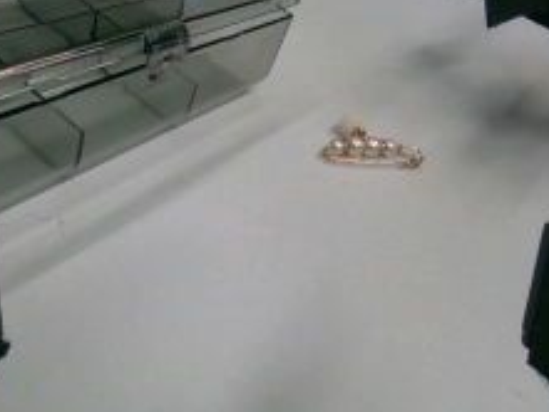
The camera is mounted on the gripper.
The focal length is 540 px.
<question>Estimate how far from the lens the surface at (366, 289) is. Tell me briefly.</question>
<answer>208 millimetres, roughly.</answer>
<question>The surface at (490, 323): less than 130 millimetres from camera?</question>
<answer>no</answer>
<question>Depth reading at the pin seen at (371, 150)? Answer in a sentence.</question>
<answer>The pin seen at (371, 150) sits about 266 millimetres away.</answer>
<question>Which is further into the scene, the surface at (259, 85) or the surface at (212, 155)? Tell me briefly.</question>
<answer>Farther: the surface at (259, 85)</answer>
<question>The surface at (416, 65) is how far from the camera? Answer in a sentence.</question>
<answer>It's about 371 millimetres away.</answer>
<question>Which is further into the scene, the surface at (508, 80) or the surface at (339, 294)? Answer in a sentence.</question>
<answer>The farther one is the surface at (508, 80).</answer>
